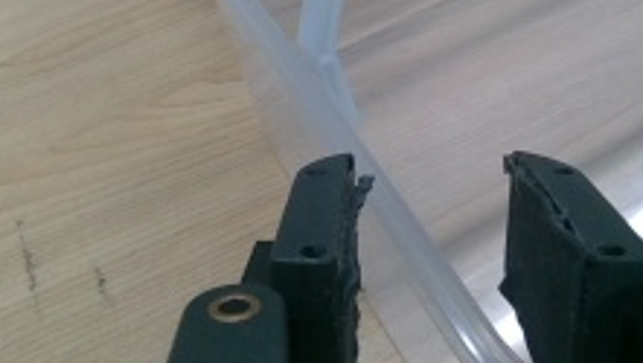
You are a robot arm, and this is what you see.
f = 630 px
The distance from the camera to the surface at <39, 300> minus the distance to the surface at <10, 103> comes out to -4.7 cm.
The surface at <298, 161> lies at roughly 22.5 cm from the camera.
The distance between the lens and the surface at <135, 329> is 20.4 cm.
